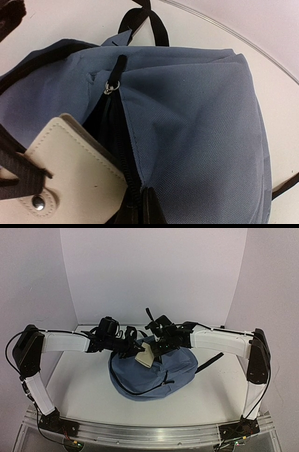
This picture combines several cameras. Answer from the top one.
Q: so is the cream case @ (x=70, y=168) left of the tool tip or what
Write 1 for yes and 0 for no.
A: 1
